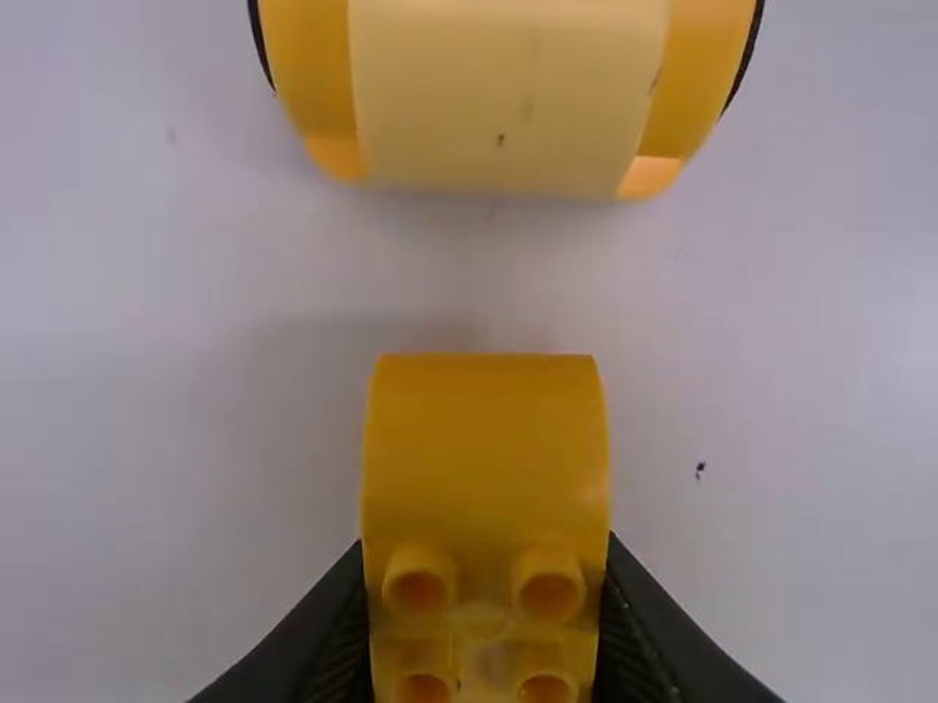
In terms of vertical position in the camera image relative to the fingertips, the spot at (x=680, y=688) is further down.
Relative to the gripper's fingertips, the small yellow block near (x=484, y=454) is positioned 0 cm to the left, 3 cm up and 1 cm back.
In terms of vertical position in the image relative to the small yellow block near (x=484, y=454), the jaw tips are further down.
